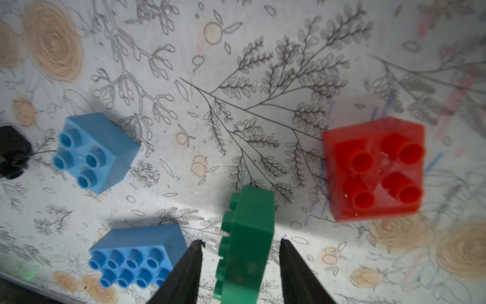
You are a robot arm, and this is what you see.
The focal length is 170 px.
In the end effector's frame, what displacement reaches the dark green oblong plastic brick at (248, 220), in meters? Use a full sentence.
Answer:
Measured from the fingertips in the gripper frame, the dark green oblong plastic brick at (248, 220) lies 0.003 m to the right, 0.028 m up and 0.006 m back.
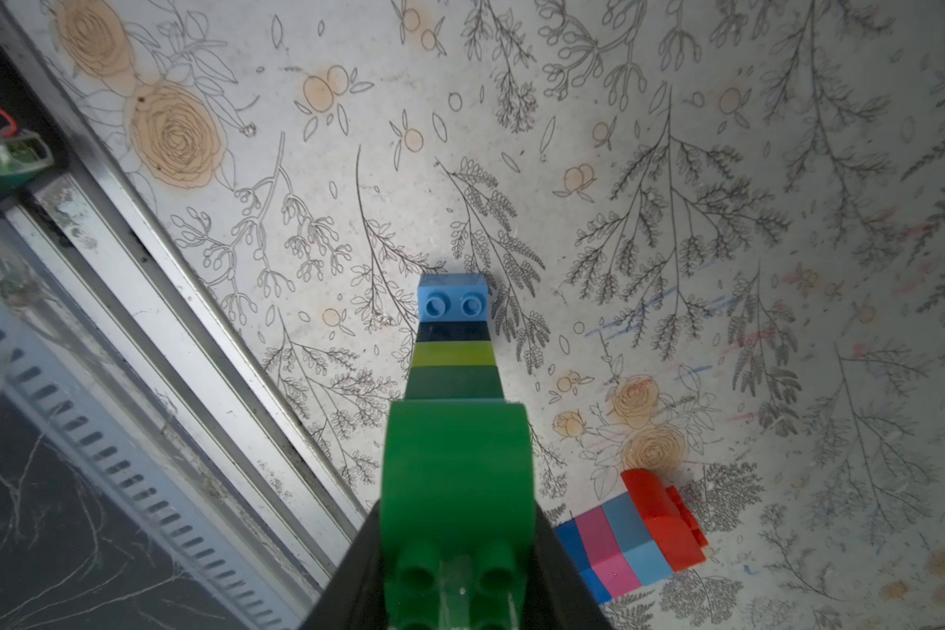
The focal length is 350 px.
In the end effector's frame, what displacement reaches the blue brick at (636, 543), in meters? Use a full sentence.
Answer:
Measured from the fingertips in the gripper frame, the blue brick at (636, 543) lies 0.102 m to the right, 0.109 m down and 0.063 m forward.
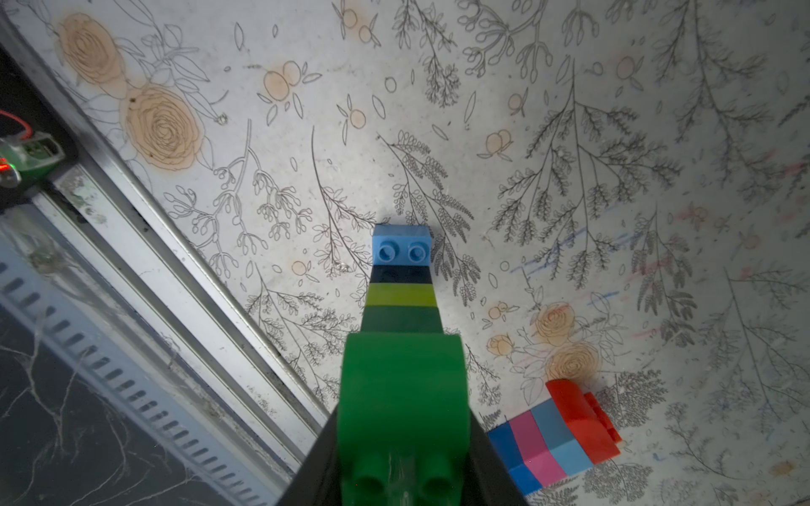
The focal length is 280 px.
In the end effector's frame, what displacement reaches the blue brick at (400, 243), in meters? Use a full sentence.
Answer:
Measured from the fingertips in the gripper frame, the blue brick at (400, 243) lies 0.001 m to the left, 0.025 m up and 0.075 m forward.
